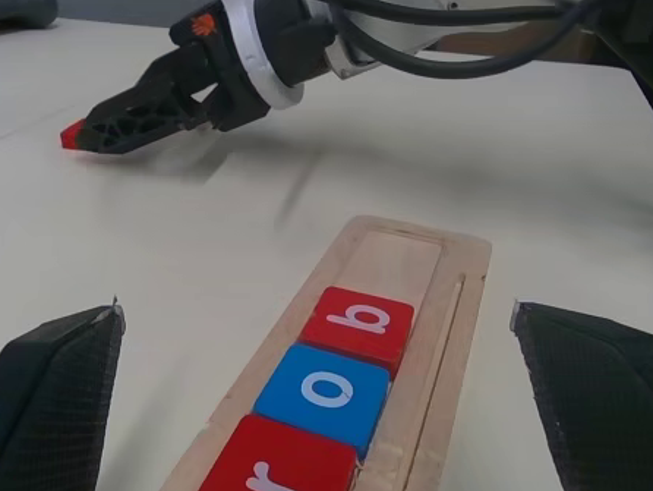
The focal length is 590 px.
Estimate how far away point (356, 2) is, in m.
0.229
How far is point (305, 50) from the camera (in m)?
0.268
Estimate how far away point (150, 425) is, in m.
0.174
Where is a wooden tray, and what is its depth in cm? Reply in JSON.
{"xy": [425, 268], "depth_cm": 24.2}
